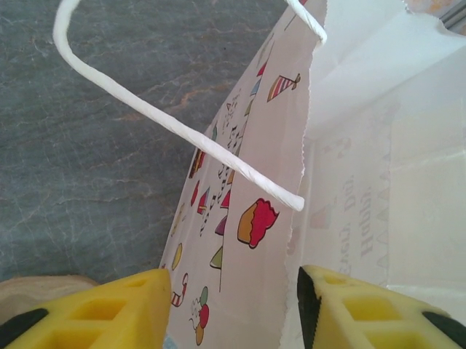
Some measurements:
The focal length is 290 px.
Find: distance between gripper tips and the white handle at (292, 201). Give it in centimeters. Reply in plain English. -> From the end effector fingertips to the white handle at (292, 201) it is 3.3 centimeters.
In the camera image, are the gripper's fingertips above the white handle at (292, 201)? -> No.
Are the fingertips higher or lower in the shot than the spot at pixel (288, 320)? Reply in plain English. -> In the shot, the fingertips appear higher than the spot at pixel (288, 320).
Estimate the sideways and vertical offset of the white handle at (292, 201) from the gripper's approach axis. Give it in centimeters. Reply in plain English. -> To line the gripper up with the white handle at (292, 201) in its own frame, it should move 1.9 centimeters right and 2.3 centimeters up.
